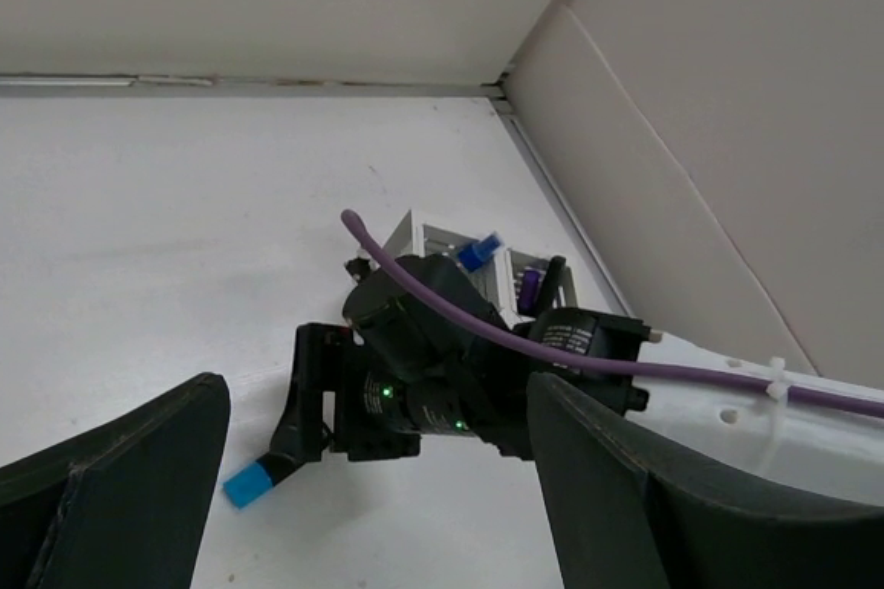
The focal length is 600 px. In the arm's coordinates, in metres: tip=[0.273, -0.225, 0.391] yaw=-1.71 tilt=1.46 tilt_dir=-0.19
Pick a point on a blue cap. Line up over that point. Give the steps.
Blue cap: at (253, 479)
Going straight down, the gripper lands at: (178, 587)
Offset right in the picture ≈ 0.041 m
Offset up in the picture ≈ 0.081 m
Picture right, in the arm's axes = (cos(yaw), sin(yaw)) = (cos(-1.71), sin(-1.71)) = (-0.139, -0.990)
Picture up, in the arm's axes = (-sin(yaw), cos(yaw)) = (0.990, -0.139)
Move = offset right × picture right + offset up × picture up = 0.041 × (-0.139, -0.990) + 0.081 × (0.990, -0.139) = (0.074, -0.052) m
New position = tip + move = (0.273, -0.225) + (0.074, -0.052) = (0.347, -0.277) m
Distance to move = √(0.074² + (-0.052)²) = 0.090 m
Already lined up (within 0.02 m)? 0.090 ≥ 0.02, so no
